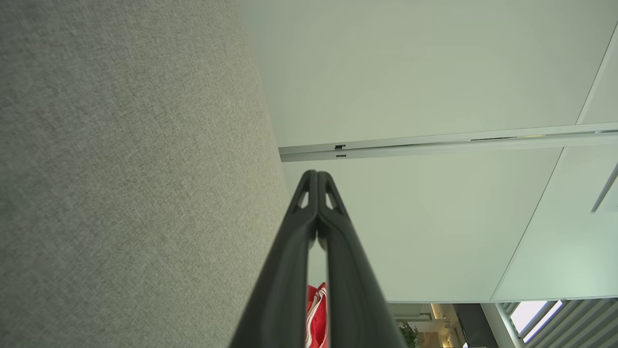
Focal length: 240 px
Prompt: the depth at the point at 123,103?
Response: Around 14.3 cm

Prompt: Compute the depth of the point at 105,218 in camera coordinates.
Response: Around 13.2 cm

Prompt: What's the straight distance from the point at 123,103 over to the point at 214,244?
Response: Around 14.3 cm

